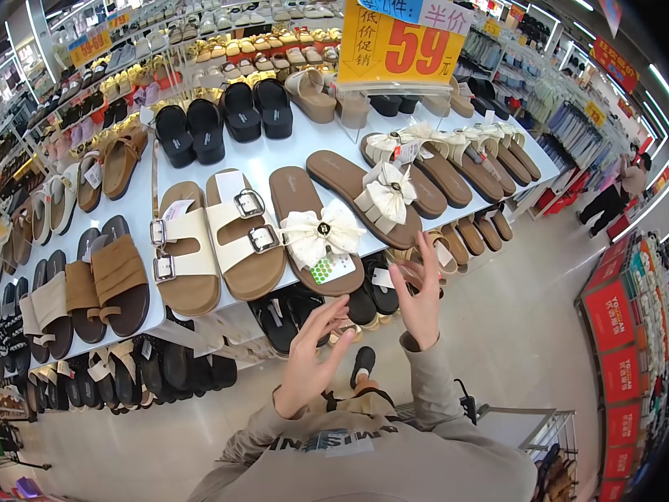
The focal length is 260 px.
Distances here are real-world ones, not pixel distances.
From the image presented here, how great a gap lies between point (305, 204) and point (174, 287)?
9.26 inches

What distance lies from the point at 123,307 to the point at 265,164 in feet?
1.208

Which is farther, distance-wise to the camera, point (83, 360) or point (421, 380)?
point (83, 360)

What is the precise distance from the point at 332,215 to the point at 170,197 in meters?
0.284

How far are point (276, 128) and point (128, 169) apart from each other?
0.338m

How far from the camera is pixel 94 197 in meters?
0.366

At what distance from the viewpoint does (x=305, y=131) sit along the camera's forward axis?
1.746ft

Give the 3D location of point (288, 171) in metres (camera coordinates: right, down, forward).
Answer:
(-0.079, -0.140, 0.435)

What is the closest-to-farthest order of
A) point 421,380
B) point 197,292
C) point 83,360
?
point 197,292 < point 421,380 < point 83,360

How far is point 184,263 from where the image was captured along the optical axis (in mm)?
308

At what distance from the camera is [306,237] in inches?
13.21

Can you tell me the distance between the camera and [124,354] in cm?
47.7

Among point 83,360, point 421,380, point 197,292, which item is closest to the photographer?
point 197,292

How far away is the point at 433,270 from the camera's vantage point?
374 mm

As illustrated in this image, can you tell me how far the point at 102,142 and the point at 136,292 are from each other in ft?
1.493

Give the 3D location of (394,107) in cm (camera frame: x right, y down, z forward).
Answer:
(16.0, -36.6, 57.7)

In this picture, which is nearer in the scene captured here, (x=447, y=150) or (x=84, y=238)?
(x=84, y=238)

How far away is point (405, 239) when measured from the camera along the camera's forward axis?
15.97 inches

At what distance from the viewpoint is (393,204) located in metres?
0.377

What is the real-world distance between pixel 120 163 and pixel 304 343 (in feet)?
1.870

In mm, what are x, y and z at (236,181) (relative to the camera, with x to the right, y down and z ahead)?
(-148, -108, 367)

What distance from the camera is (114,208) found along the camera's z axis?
377mm
